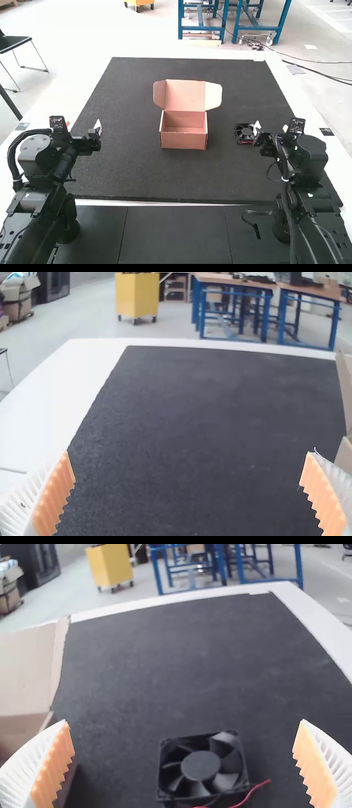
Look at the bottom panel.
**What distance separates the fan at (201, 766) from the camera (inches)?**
12 inches.

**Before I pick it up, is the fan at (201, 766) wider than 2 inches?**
Yes.

